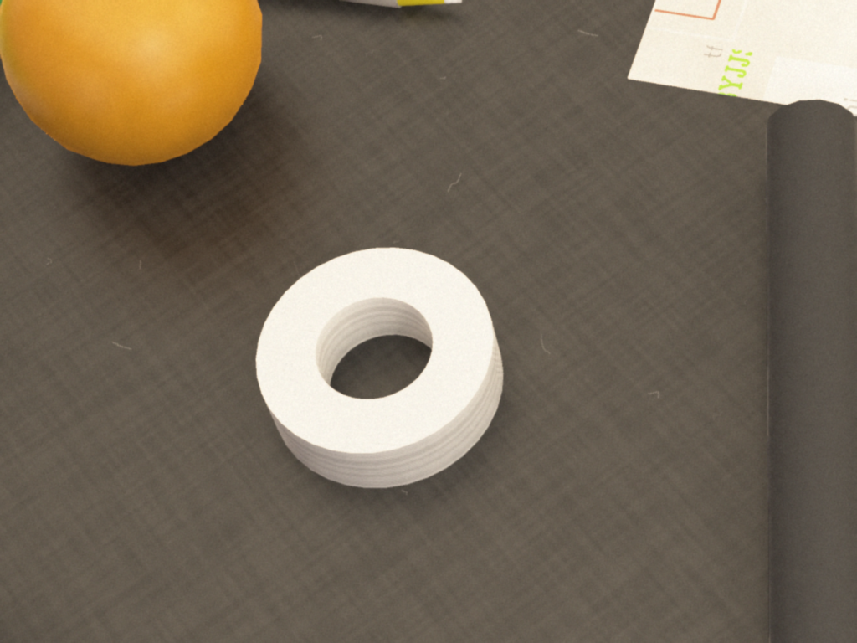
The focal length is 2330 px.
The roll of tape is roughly 63 mm across.
